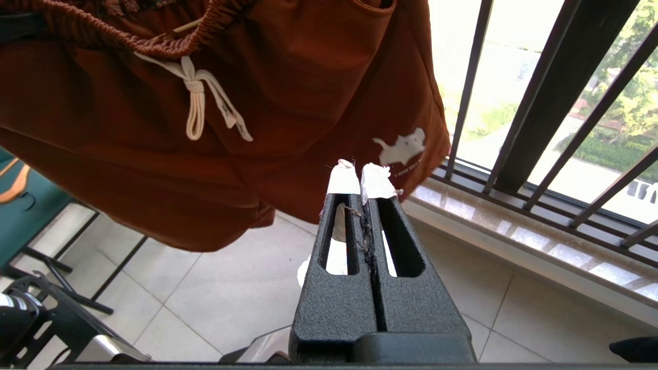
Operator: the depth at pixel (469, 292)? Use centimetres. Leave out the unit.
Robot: 129.1
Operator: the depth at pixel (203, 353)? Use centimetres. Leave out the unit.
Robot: 136.7
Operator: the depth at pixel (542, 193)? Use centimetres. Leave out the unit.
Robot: 95.5
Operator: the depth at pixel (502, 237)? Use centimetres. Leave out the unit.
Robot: 110.5
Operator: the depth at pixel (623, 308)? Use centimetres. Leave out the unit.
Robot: 104.8
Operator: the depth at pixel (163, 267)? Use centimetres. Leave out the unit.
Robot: 161.1
